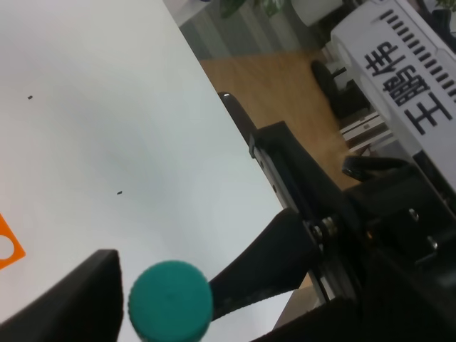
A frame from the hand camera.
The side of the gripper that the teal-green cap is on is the left.
